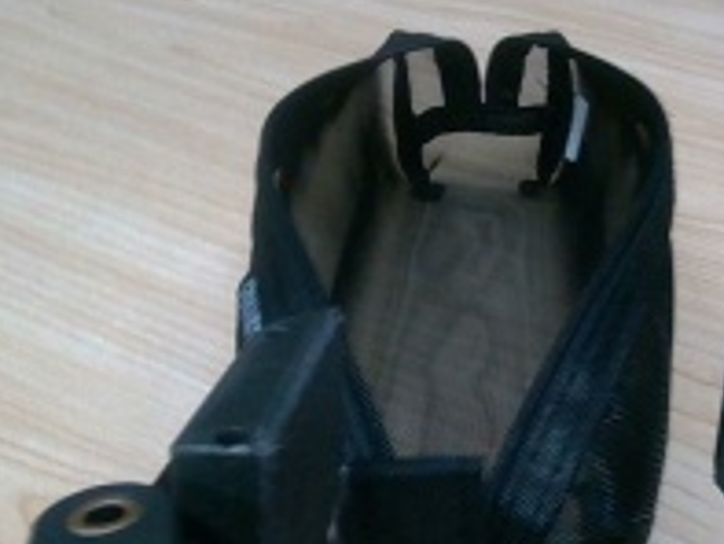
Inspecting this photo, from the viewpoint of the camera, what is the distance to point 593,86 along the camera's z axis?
0.242m

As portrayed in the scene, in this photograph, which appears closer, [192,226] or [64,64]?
[192,226]

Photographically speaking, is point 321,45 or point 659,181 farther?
point 321,45

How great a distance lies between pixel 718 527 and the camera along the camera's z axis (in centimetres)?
18.7

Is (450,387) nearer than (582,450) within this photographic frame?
No

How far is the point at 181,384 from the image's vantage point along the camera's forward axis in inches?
9.38

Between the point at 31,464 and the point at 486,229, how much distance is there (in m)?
0.164

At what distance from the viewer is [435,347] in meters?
0.242

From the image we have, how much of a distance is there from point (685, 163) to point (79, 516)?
304 mm

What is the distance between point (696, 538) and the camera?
7.27 inches

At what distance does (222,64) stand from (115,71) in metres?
0.050

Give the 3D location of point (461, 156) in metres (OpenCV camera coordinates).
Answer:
(0.039, -0.045, 0.313)

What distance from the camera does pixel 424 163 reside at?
30.4 cm

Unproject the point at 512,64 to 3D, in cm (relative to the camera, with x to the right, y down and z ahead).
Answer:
(5.2, -7.0, 27.2)

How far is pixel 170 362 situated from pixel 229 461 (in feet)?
0.600

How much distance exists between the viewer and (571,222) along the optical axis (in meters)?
0.277

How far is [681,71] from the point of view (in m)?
0.387
